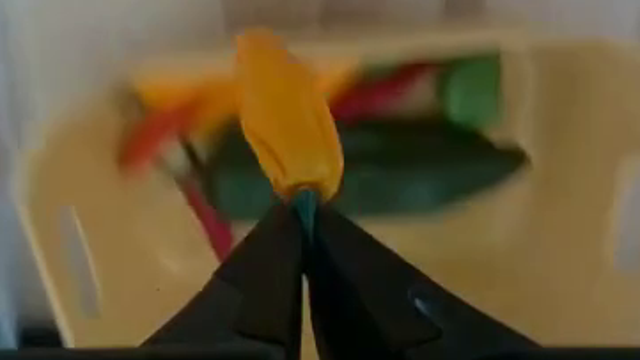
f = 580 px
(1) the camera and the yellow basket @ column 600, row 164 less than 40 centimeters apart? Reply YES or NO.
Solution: YES.
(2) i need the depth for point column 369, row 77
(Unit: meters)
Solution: 0.223
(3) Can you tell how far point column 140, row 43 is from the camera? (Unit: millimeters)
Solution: 219
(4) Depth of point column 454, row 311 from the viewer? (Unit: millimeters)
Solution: 70
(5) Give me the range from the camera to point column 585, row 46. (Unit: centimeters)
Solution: 18.4
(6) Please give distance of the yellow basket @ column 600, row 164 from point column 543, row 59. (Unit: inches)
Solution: 1.8
